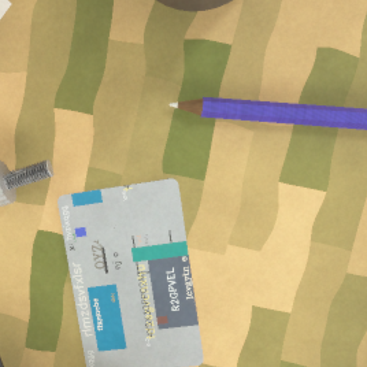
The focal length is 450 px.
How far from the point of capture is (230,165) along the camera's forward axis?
19.9cm

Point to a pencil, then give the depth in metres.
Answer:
(299, 114), 0.191 metres

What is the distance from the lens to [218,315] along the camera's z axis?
0.204m

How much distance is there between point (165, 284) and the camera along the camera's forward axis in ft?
0.659

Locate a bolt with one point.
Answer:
(7, 181)

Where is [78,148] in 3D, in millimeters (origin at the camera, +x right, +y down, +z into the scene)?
(-46, -15, 194)

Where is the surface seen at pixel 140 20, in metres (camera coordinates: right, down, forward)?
(-0.018, -0.068, 0.191)

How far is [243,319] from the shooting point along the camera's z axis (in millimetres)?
205

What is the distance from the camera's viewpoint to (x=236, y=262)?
0.203m

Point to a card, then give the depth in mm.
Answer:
[132,277], 200 mm

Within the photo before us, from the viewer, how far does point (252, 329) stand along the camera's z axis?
0.675ft

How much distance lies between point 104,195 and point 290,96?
88mm

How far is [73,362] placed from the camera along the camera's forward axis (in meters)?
0.202

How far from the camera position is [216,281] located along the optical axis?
203 mm
